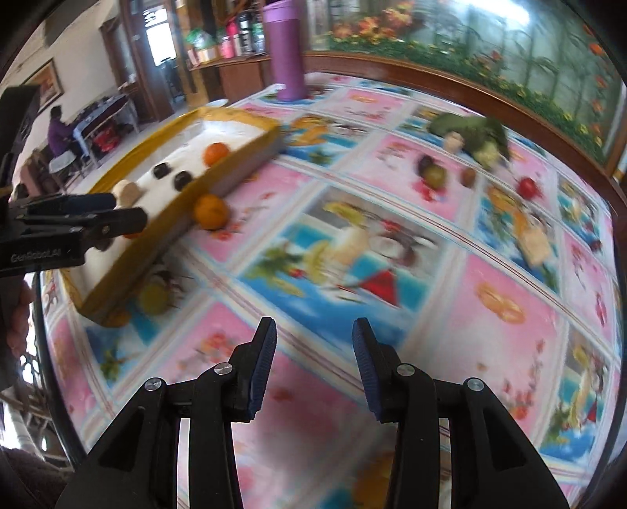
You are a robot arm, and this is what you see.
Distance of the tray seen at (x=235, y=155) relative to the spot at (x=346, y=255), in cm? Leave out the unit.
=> 14.4
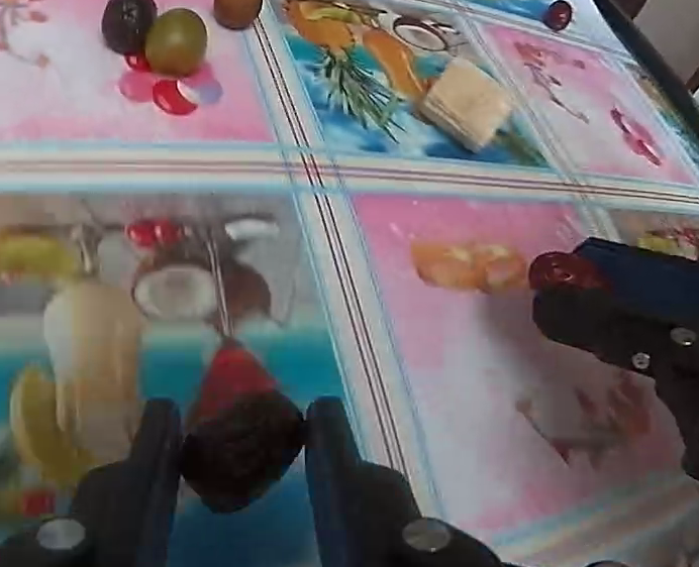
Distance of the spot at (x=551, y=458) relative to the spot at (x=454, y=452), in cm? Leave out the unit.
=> 4.0
